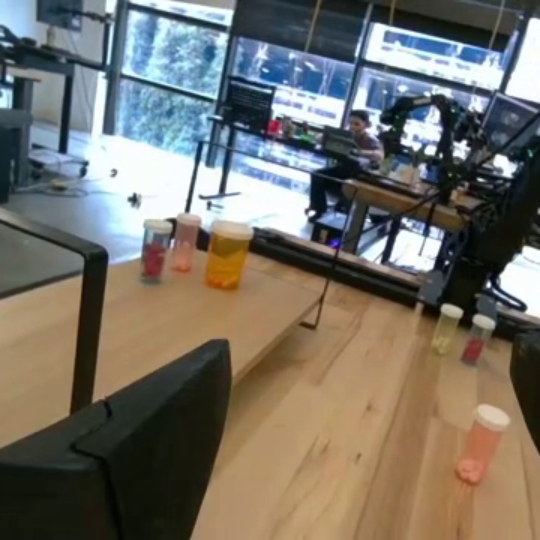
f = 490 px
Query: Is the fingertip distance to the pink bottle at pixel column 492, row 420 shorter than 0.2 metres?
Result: no
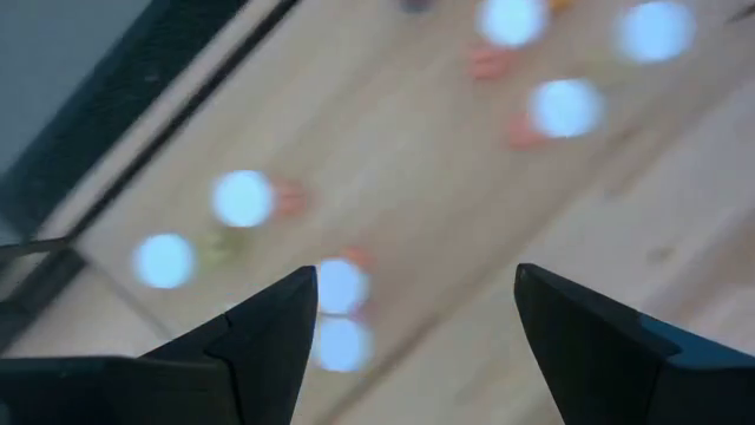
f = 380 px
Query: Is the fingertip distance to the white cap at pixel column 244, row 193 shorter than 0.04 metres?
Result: no
